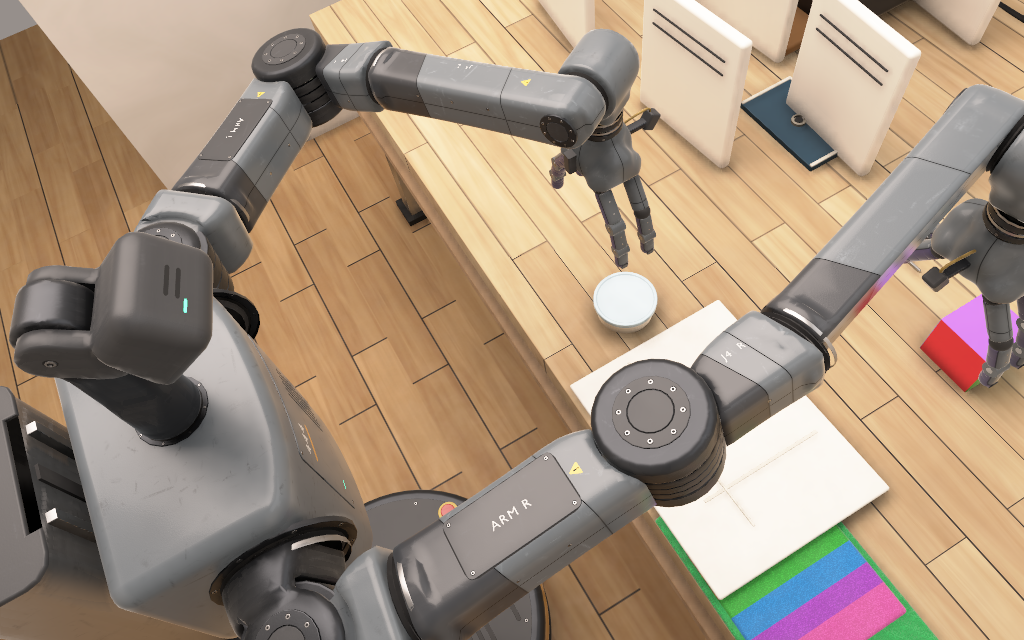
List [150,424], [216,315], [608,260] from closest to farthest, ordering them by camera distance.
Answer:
[150,424], [216,315], [608,260]

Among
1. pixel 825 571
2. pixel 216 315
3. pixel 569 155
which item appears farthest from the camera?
pixel 825 571

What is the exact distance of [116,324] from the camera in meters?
0.496

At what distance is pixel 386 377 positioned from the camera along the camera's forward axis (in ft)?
7.296

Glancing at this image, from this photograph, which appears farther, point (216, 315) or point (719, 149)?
point (719, 149)

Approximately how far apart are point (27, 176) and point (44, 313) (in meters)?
2.816

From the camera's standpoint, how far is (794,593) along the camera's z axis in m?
1.098

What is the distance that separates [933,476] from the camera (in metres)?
1.171

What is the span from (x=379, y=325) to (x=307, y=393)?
296 mm

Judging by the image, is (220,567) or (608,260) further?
(608,260)

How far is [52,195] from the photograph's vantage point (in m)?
2.765

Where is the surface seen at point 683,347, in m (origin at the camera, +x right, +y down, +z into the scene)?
(0.302, 0.048, 1.321)

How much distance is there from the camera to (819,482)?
1.166m

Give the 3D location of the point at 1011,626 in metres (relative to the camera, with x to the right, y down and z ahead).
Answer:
(0.704, 0.432, 1.057)

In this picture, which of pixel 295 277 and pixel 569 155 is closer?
pixel 569 155

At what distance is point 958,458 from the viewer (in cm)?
118.0

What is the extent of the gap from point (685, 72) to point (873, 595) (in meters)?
0.955

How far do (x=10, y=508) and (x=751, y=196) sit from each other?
129.6 centimetres

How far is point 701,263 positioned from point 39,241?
2.389m

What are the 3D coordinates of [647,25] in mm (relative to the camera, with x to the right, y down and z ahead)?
(262, -569, 1447)

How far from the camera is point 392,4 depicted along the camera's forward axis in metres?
1.904

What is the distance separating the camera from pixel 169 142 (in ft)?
8.105

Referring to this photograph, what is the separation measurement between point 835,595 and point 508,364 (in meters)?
1.238
